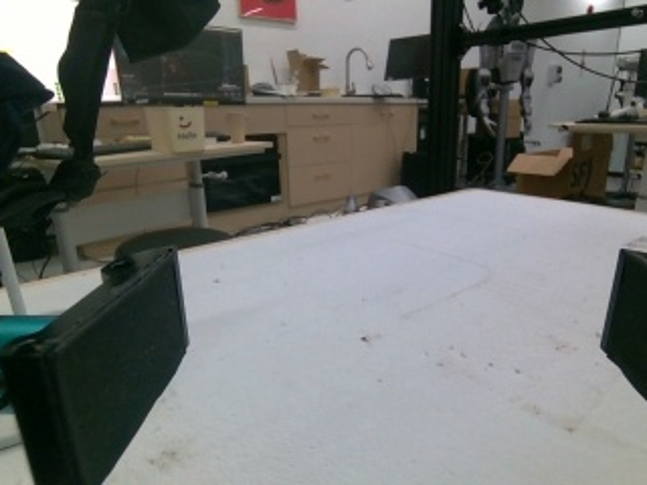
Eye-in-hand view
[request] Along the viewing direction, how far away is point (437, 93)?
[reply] 148.3 centimetres
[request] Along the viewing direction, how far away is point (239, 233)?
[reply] 285.1 centimetres
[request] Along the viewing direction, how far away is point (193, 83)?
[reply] 186.0 centimetres
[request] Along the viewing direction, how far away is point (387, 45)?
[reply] 369.1 centimetres
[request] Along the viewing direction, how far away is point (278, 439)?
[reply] 18.8 centimetres
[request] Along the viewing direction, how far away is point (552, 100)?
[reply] 450.4 centimetres
